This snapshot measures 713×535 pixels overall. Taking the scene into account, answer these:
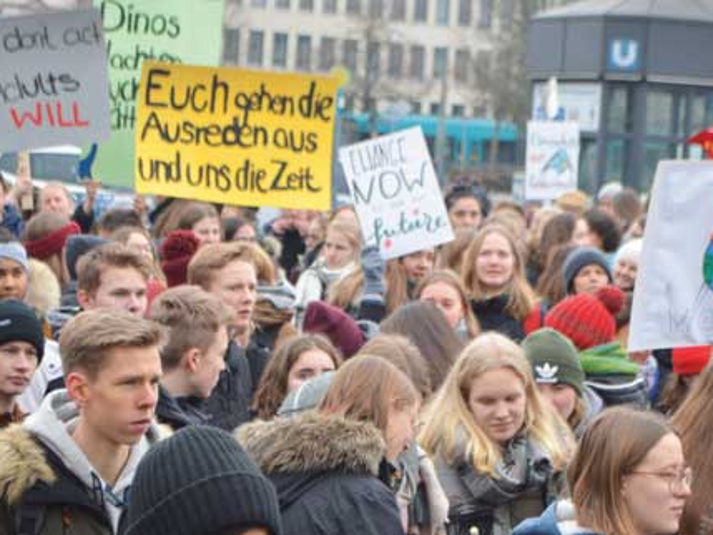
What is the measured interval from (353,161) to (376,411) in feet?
23.6

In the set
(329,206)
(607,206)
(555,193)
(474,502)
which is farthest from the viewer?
(555,193)

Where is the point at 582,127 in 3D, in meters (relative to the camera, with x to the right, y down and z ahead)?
(3.77, -2.34, 32.12)

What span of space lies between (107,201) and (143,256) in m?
18.3

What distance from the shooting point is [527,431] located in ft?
21.9

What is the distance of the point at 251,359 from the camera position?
8.34 m

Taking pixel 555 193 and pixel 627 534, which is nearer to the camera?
pixel 627 534

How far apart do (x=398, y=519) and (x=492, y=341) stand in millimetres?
1663

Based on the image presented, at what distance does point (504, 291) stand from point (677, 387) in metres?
2.44

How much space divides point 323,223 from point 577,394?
7921mm

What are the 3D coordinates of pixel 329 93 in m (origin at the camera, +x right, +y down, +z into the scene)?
(-0.17, -1.08, 12.03)

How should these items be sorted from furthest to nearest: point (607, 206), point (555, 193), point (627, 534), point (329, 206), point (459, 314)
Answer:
1. point (555, 193)
2. point (607, 206)
3. point (329, 206)
4. point (459, 314)
5. point (627, 534)

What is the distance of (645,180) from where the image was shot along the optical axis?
32.1m

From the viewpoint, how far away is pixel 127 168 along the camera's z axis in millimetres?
12509

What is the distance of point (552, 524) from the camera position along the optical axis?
5.08 m

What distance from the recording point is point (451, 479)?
21.4ft

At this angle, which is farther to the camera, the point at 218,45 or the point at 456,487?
the point at 218,45

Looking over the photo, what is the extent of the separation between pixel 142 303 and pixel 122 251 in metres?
0.23

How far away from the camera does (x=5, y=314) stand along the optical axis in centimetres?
682

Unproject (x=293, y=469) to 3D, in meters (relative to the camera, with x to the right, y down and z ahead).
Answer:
(-0.17, 0.53, 5.09)

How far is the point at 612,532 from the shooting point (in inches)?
203

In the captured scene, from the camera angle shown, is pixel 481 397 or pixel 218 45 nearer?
pixel 481 397

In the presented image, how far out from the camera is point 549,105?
87.9 ft
